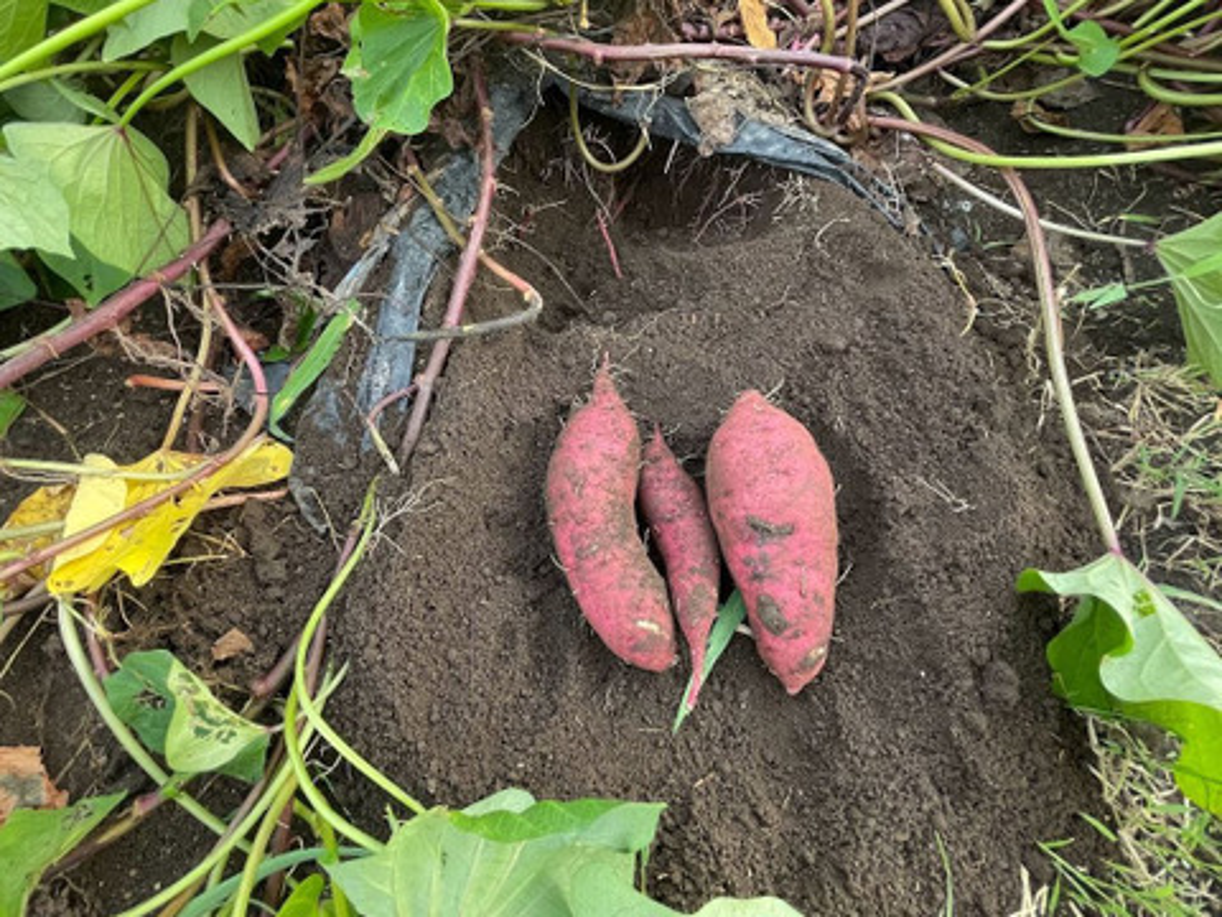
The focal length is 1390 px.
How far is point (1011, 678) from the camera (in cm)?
78.0
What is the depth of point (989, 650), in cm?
79.2
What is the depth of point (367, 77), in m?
0.78
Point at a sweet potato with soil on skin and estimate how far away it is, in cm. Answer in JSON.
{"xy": [607, 531], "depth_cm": 80.3}
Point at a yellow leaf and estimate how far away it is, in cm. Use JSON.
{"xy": [166, 518], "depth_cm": 79.7}
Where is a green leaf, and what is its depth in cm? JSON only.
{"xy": [184, 719], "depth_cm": 70.6}
